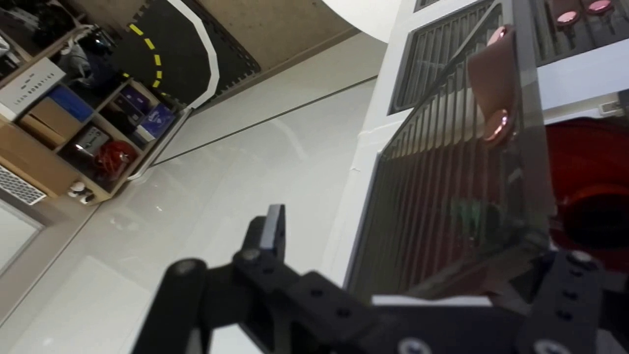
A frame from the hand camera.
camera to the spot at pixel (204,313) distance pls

About 94 mm.

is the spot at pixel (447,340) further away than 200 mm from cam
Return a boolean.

False

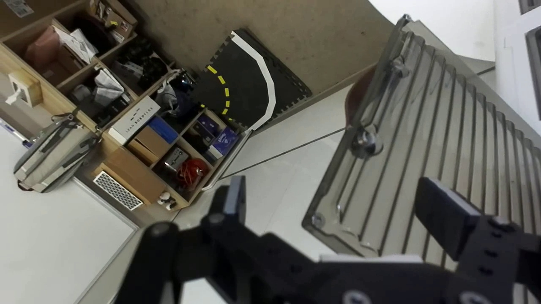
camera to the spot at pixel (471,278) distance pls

About 80 mm.

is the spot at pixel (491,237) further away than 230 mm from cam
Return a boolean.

False

